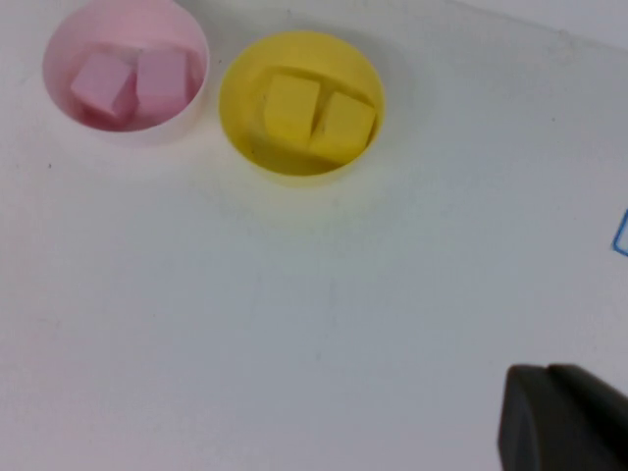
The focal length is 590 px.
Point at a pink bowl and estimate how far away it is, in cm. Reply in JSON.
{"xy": [59, 54], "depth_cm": 44.3}
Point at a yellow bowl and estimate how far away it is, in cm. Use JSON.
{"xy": [235, 128], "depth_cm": 45.8}
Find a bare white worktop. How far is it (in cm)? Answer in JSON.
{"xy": [295, 325], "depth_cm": 43.0}
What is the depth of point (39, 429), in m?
0.402
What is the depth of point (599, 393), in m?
0.100
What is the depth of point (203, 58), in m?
0.460
